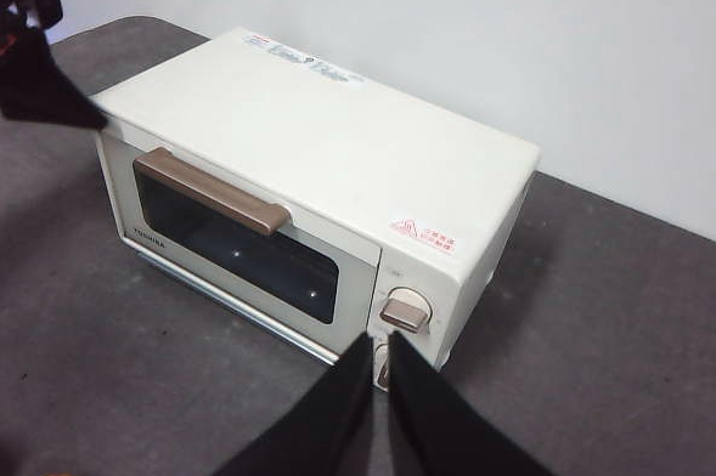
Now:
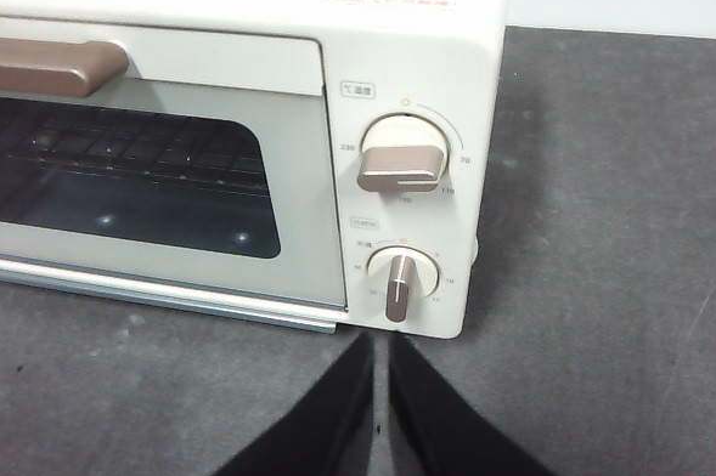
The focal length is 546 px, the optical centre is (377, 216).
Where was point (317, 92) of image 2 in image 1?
[374, 265]
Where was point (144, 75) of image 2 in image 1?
[294, 224]
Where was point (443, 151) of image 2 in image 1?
[427, 314]
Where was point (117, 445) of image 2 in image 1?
[208, 398]
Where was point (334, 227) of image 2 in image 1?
[364, 323]
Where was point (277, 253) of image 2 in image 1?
[329, 322]
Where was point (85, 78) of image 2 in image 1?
[269, 228]
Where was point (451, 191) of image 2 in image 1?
[428, 332]
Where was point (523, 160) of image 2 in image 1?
[517, 296]
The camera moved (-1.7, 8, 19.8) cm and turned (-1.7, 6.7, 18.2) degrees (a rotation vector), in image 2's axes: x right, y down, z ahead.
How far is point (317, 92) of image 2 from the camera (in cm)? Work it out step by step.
Match in image 1: (374, 265)
Lens distortion: small
Corrected for the turn = (374, 265) rotated by (1.7, -6.7, -18.2) degrees = (324, 258)
Shift in y = 258 - 92 = 166 px
Pixels from centre = 258 - 216 = 42 px
Depth = (focal length × move down - pixels from centre × move ahead) / shift = (546 × 8 - 42 × 19.8) / 166 = (4368 - 831.6) / 166 = 3536.4 / 166 = 21.3 cm
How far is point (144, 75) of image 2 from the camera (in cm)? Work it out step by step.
Match in image 1: (294, 224)
Lens distortion: small
Corrected for the turn = (294, 224) rotated by (1.7, -6.7, -18.2) degrees = (233, 244)
Shift in y = 244 - 75 = 169 px
Pixels from centre = 244 - 216 = 28 px
Depth = (focal length × move down - pixels from centre × move ahead) / shift = (546 × 8 - 28 × 19.8) / 169 = (4368 - 554.4) / 169 = 3813.6 / 169 = 22.6 cm
